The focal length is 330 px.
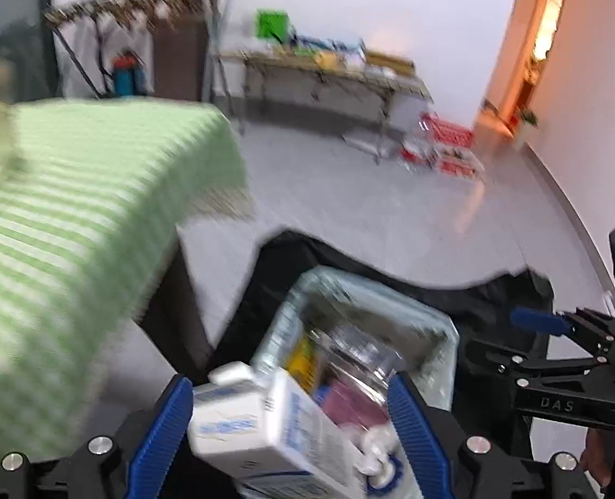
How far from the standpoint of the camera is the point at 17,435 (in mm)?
96

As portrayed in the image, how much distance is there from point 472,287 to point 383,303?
0.602ft

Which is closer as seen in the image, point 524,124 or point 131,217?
point 131,217

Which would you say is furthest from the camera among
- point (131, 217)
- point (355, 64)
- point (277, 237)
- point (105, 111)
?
point (355, 64)

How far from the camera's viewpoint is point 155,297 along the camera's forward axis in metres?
0.36

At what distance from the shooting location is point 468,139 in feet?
6.45

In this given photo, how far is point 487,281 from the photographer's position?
0.44m

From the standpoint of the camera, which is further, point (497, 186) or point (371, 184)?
point (497, 186)

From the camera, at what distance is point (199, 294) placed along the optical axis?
1.02m

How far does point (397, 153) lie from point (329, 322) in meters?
1.77

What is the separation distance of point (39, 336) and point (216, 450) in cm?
14.5

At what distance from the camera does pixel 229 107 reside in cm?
213.9

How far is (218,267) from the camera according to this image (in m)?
1.11

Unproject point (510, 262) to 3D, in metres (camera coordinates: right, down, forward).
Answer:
(0.995, 0.033, 1.417)

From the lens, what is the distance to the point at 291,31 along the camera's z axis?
1.80m

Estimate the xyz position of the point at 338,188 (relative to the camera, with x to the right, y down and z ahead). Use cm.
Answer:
(14.8, -29.6, 158.2)

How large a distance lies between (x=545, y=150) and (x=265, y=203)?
2.79 m

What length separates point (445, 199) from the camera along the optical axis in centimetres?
168.7

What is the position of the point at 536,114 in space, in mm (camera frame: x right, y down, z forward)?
(2406, -1514, 2699)

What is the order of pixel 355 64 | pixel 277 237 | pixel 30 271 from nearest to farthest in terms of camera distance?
pixel 30 271, pixel 277 237, pixel 355 64

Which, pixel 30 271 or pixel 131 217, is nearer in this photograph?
pixel 30 271

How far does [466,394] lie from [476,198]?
168.4 centimetres

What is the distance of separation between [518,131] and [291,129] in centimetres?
239.7
